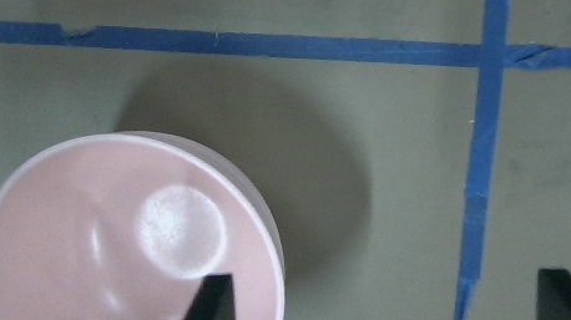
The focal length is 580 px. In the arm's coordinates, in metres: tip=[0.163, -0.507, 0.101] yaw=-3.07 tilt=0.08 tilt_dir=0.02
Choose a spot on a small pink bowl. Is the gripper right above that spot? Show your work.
Small pink bowl: at (104, 234)
Where the gripper would land: (387, 189)
Gap right in the picture ≈ -0.132 m
Gap up in the picture ≈ -0.020 m
Picture right, in the arm's axes = (cos(yaw), sin(yaw)) = (cos(-3.07), sin(-3.07)) = (-0.997, -0.072)
Picture up, in the arm's axes = (-sin(yaw), cos(yaw)) = (0.072, -0.997)
Move = gap right * picture right + gap up * picture up = -0.132 * (-0.997, -0.072) + (-0.020) * (0.072, -0.997) = (0.130, 0.029) m
Target = tip + move = (0.163, -0.507) + (0.130, 0.029) = (0.293, -0.478) m
Length of the move = sqrt(0.130^2 + 0.029^2) = 0.133 m
Lined up (within 0.02 m)? 0.133 >= 0.02, so no
